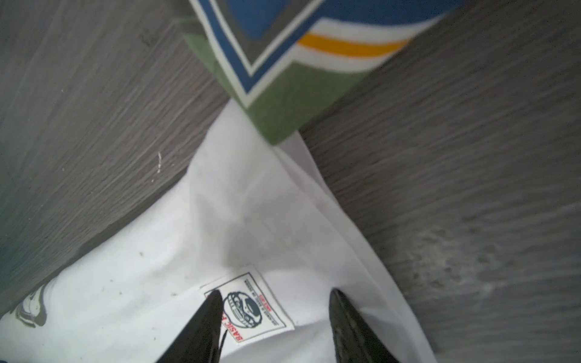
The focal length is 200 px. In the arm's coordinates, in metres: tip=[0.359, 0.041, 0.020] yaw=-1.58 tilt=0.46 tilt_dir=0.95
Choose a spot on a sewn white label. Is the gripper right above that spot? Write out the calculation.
Sewn white label: at (255, 319)
Where the gripper would land: (287, 293)
Offset right in the picture ≈ -0.018 m
Offset up in the picture ≈ -0.018 m
Picture right, in the arm's axes = (cos(yaw), sin(yaw)) = (cos(-1.58), sin(-1.58)) = (-0.009, -1.000)
Picture up, in the arm's axes = (-sin(yaw), cos(yaw)) = (1.000, -0.009)
Move = offset right × picture right + offset up × picture up = -0.018 × (-0.009, -1.000) + (-0.018) × (1.000, -0.009) = (-0.018, 0.018) m
Target = tip + move = (0.359, 0.041) + (-0.018, 0.018) = (0.341, 0.059) m
Length of the move = √((-0.018)² + 0.018²) = 0.025 m
Lined up (within 0.02 m)? 0.025 ≥ 0.02, so no
